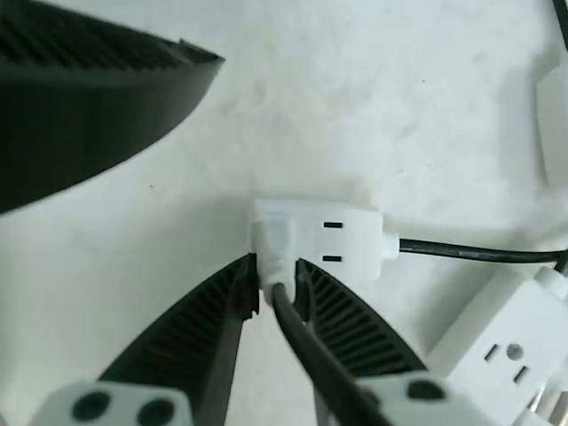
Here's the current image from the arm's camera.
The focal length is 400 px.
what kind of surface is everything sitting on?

it's a pale, whitish surface with a few small specks and faint marks.

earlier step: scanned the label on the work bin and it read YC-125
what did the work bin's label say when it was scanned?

it said YC-125

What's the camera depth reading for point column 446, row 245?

0.152 m

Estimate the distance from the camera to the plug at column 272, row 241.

0.123 m

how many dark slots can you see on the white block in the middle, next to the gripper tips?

two

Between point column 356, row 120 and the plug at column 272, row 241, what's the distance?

0.066 m

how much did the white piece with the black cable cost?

i can't tell its price from a photo.

